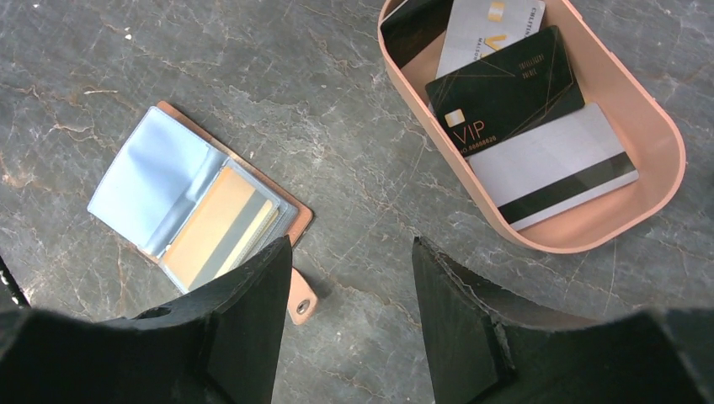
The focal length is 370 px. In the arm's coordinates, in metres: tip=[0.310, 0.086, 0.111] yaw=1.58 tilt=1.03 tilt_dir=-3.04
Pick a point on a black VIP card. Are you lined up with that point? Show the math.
Black VIP card: at (512, 92)
Where the gripper would land, going straight down: (377, 248)
Error right in the image ≈ 0.089 m
Error up in the image ≈ 0.096 m
Image right, in the arm's axes = (cos(yaw), sin(yaw)) = (cos(1.58), sin(1.58)) = (-0.009, 1.000)
Image up, in the arm's axes = (-sin(yaw), cos(yaw)) = (-1.000, -0.009)
Move = error right * image right + error up * image up = 0.089 * (-0.009, 1.000) + 0.096 * (-1.000, -0.009) = (-0.097, 0.088) m
New position = tip + move = (0.310, 0.086) + (-0.097, 0.088) = (0.213, 0.174) m
Length of the move = sqrt((-0.097)^2 + 0.088^2) = 0.131 m
Lined up (within 0.02 m)? 0.131 >= 0.02, so no
